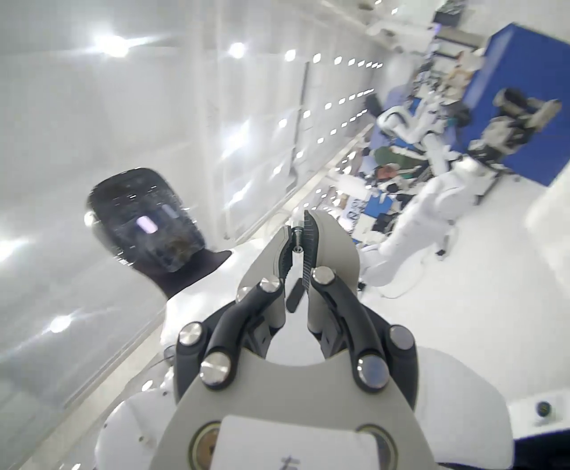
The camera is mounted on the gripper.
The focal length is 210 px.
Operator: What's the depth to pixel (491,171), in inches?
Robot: 16.5 in.
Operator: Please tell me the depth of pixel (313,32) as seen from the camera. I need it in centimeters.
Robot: 477.9 cm.
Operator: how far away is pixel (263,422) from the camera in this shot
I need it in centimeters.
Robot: 4.7 cm.
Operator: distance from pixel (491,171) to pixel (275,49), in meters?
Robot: 5.289 m.
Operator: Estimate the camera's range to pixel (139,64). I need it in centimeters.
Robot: 271.5 cm.
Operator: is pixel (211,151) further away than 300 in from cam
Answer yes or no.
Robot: No.
